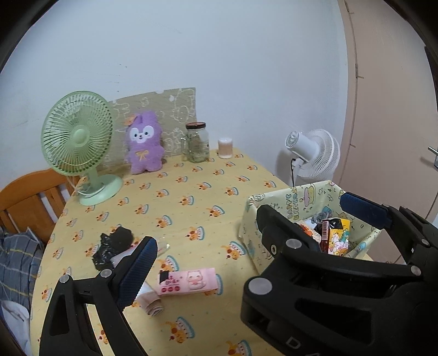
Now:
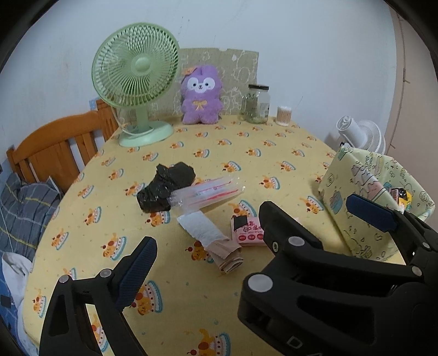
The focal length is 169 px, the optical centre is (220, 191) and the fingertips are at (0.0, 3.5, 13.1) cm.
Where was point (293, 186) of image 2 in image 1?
[217, 234]
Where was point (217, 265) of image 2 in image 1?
[144, 311]
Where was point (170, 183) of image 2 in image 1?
[112, 249]
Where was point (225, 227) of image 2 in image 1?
[152, 281]
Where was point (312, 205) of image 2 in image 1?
[233, 251]
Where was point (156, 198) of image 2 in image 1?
[103, 261]
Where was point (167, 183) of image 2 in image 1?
[110, 249]
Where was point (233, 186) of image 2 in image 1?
[162, 243]
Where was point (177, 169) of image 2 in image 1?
[116, 235]
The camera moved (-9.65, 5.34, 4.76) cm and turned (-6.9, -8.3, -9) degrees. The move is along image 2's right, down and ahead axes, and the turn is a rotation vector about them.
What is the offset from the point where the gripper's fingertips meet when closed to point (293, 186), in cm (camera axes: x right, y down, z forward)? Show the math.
Same point in image 1: (217, 234)
Lens distortion: too large to triangulate
Estimated depth ≈ 27.6 cm
Right of the camera ≈ 12.7 cm
Down from the camera ≈ -0.8 cm
Offset = (right, down, depth) − fingertips = (12.7, -0.8, 27.6) − (0.0, 3.5, 13.1) = (12.7, -4.3, 14.5) cm
Between the fingers? no
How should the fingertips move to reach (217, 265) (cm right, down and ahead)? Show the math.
Same point in image 1: (144, 311)
Lens distortion: too large to triangulate
Estimated depth ≈ 15.6 cm
Right of the camera ≈ -0.4 cm
Down from the camera ≈ 7.3 cm
Offset = (right, down, depth) − fingertips = (-0.4, 7.3, 15.6) − (0.0, 3.5, 13.1) = (-0.4, 3.8, 2.5) cm
Between the fingers? no
